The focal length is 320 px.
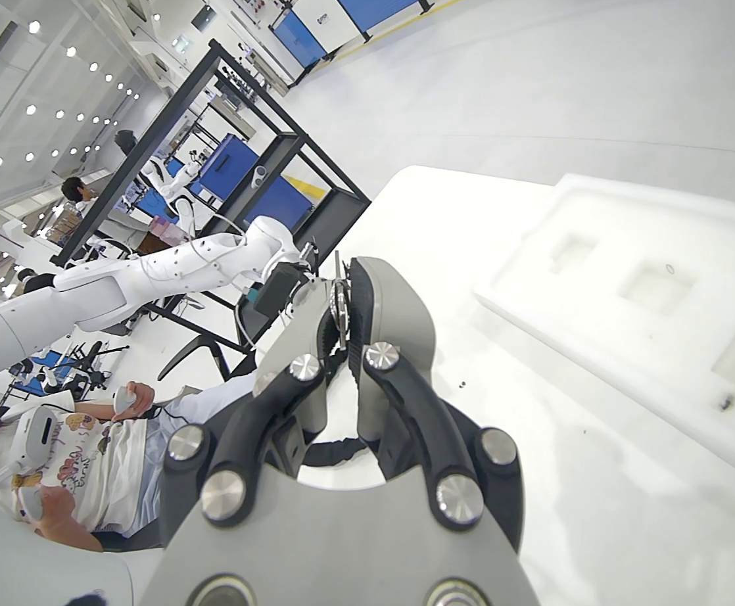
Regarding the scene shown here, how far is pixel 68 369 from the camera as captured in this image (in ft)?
10.926

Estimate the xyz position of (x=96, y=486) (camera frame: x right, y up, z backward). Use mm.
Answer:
(-631, -429, -692)

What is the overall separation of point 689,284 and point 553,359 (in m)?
0.145

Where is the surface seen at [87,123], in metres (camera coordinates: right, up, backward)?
(-4.507, 2.861, -4.394)

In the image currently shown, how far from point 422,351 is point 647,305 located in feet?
1.056

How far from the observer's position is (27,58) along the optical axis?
3.087m

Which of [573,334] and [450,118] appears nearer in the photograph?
[573,334]

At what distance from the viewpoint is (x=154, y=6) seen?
4109 millimetres

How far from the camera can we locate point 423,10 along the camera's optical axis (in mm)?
2799

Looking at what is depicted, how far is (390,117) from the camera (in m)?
2.218

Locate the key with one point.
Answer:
(337,305)

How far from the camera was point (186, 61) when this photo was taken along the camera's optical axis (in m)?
4.613

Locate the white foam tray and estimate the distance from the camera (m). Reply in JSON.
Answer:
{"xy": [632, 315], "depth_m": 0.301}

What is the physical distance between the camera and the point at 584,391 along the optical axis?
327mm

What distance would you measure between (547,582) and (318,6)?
17.213 ft

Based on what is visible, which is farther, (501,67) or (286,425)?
(501,67)

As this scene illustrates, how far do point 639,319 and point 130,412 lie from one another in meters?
1.064

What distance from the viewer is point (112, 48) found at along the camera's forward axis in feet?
13.682

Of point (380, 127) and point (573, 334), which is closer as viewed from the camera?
point (573, 334)
